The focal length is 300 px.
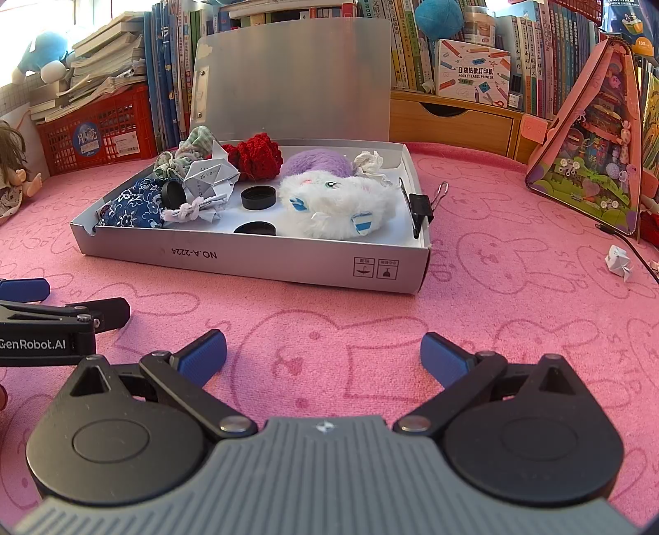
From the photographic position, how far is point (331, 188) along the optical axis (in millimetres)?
213

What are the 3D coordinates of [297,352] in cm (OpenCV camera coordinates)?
(-1.5, 4.7, 15.3)

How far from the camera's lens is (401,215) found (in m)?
0.24

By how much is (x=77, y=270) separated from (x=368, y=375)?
9.93 inches

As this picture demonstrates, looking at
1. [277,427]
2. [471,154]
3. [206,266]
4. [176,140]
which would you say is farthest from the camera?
[176,140]

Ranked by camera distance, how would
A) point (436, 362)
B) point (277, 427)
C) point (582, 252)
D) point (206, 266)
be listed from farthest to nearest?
point (582, 252) > point (206, 266) > point (436, 362) > point (277, 427)

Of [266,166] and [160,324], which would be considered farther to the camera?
[266,166]

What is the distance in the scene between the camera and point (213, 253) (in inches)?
7.41

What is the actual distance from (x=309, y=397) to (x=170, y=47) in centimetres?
53.8

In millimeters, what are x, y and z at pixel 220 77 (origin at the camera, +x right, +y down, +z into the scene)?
(-165, -288, 399)

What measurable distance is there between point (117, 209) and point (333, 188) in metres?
0.20

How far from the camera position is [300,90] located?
0.40m

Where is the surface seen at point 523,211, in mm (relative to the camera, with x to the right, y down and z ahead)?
(217, -55, 284)

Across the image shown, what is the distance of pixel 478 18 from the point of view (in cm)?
31.0

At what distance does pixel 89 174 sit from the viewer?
0.44 m

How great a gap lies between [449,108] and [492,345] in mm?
380

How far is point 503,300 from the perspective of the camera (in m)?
0.18

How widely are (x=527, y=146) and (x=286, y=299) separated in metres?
0.44

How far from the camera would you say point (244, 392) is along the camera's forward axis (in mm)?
133

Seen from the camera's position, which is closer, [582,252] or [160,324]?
[160,324]

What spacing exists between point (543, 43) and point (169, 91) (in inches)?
24.61

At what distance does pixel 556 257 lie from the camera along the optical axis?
216 mm

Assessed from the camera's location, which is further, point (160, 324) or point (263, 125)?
point (263, 125)
